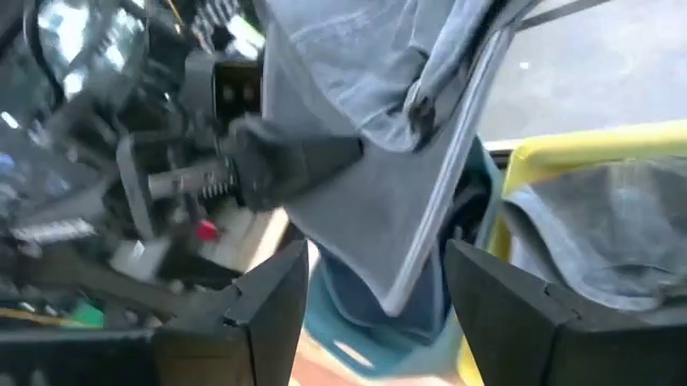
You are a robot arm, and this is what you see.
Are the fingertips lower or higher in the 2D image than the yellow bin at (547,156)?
lower
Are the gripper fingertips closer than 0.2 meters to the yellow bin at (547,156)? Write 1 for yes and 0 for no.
0
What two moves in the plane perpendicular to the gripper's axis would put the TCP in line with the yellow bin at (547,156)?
0.204 meters right, then 0.037 meters down
